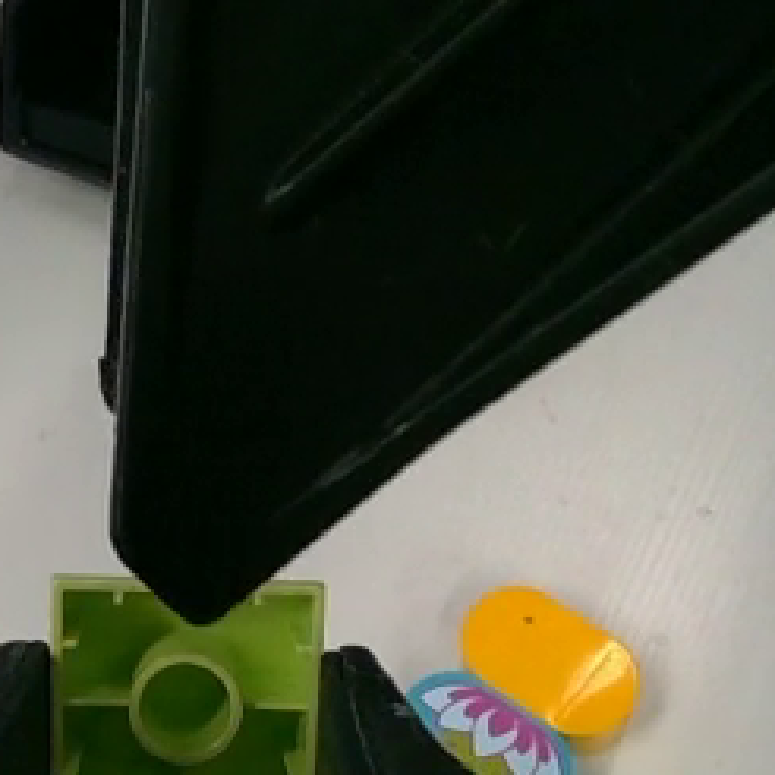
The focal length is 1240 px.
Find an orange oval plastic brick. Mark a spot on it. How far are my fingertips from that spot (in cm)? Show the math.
Where the fingertips would meet: pixel (172, 675), depth ~ 14.9 cm
Orange oval plastic brick: pixel (568, 672), depth ~ 41.3 cm
Forward = object depth - fingertip depth = 41.3 - 14.9 = 26.4 cm
Right of the fingertips ~ 12.3 cm
Down from the fingertips ~ 2.9 cm
Total distance = sqrt(forward**2 + right**2 + down**2) = sqrt(26.4**2 + 12.3**2 + 2.9**2) = 29.3 cm
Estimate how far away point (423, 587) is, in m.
0.469
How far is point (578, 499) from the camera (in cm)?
46.9
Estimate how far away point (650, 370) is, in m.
0.483
